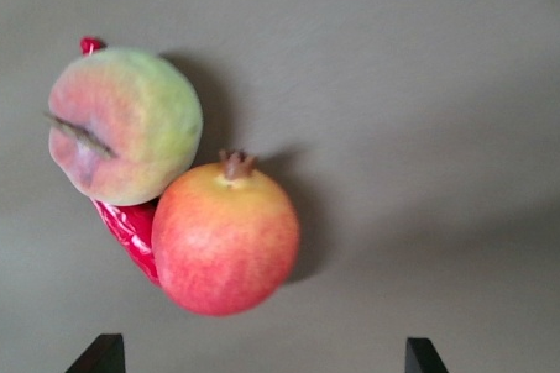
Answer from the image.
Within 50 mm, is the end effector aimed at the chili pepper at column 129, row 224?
No.

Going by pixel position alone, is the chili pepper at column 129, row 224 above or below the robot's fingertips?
The chili pepper at column 129, row 224 appears above the robot's fingertips in the photo.

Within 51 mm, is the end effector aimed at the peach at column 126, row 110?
No.

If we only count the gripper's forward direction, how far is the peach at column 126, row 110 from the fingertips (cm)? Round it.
Estimated 7 cm.

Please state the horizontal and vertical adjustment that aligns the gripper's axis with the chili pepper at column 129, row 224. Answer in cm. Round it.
It's 8 cm to the left and 2 cm up.

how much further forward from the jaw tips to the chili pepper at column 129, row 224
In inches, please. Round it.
I'd say 4 in.

